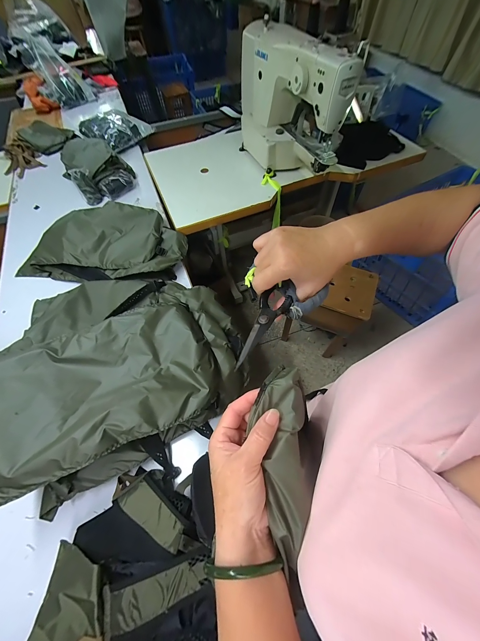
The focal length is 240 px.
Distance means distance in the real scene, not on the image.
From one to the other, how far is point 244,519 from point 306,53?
113.5 cm

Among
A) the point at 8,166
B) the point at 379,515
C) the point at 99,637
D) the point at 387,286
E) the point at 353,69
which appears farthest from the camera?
the point at 387,286

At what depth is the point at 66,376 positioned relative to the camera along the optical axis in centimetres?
48.8

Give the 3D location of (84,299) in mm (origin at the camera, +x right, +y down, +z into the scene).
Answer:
(-428, -57, 652)

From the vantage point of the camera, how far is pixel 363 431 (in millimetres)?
235

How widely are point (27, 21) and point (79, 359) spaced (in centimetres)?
244.7

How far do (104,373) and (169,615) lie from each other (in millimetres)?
423

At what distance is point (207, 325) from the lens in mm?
614

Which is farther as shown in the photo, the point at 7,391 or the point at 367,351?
the point at 367,351

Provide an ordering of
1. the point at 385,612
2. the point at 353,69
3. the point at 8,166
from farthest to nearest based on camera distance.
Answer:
the point at 8,166 > the point at 353,69 > the point at 385,612

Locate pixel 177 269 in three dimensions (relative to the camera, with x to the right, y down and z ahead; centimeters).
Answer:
(-21.1, -17.5, 80.6)

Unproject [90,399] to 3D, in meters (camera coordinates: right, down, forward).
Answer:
(-0.306, 0.162, 0.483)

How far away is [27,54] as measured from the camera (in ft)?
4.323

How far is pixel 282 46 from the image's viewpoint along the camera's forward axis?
0.761 m

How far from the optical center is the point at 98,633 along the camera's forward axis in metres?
0.380

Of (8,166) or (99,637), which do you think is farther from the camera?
(8,166)

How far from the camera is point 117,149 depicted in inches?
45.00

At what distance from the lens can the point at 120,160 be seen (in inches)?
39.67

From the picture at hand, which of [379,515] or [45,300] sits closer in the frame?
[379,515]

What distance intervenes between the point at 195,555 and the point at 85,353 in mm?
430

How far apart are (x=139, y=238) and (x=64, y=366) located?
19.95 inches

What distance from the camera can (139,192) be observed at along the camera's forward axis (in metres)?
1.029

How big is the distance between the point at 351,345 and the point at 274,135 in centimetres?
114.2
